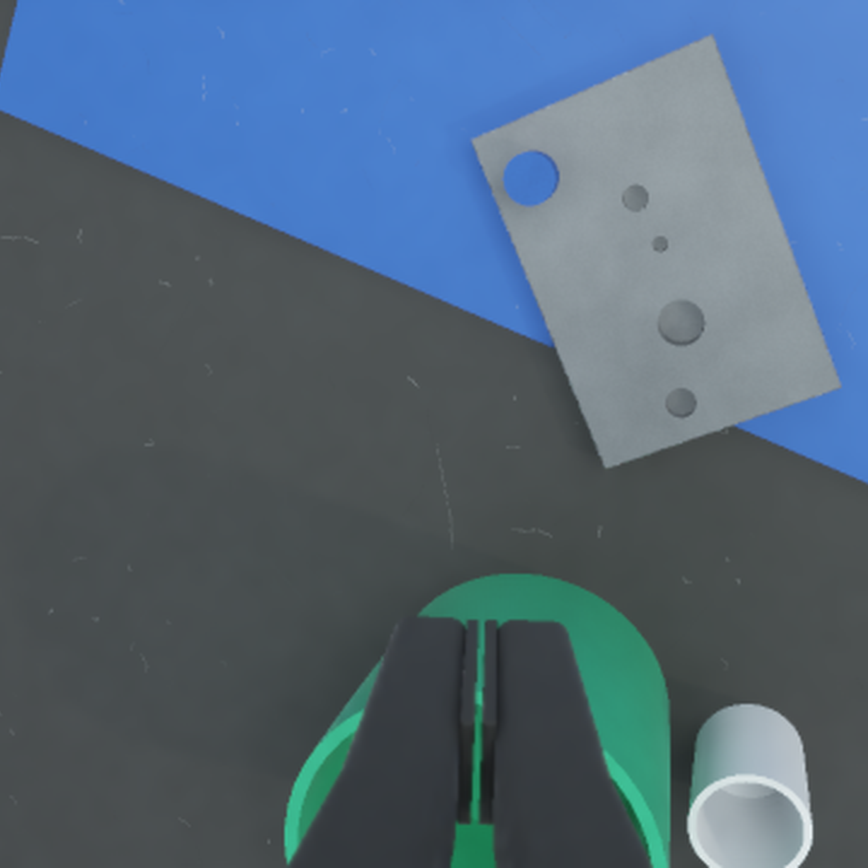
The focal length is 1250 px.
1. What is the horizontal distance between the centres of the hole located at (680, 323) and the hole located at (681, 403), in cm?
2.6 cm
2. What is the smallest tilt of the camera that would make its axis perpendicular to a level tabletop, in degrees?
21°
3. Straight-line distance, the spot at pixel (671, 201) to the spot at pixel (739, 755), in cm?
17.5 cm
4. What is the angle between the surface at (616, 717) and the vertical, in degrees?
2°
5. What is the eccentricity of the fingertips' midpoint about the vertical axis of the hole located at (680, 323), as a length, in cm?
1.8 cm
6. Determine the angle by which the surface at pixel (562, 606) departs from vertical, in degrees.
4°
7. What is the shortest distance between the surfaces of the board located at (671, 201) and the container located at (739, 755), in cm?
9.6 cm
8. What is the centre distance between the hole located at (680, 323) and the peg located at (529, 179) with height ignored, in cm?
6.4 cm
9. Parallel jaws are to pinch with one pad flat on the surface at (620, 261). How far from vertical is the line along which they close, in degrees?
0°
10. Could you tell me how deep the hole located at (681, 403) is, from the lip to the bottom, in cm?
0.4 cm
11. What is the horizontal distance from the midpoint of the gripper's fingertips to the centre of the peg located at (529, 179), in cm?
4.7 cm
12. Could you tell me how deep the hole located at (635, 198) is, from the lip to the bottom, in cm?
0.4 cm
